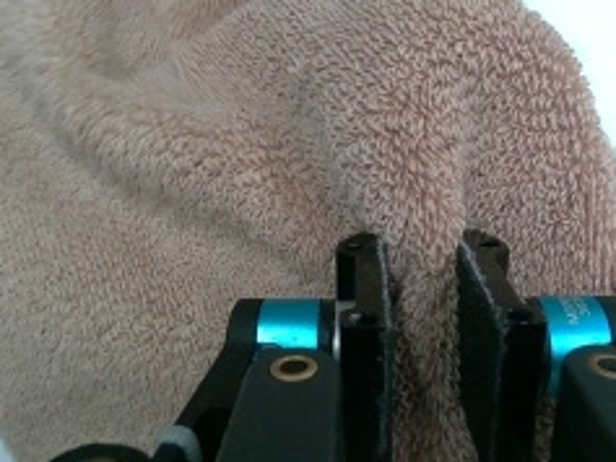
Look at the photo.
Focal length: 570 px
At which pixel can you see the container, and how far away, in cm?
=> Container not found
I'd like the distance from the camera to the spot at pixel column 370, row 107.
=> ~12 cm
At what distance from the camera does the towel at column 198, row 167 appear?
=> ~14 cm
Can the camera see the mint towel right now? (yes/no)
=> No
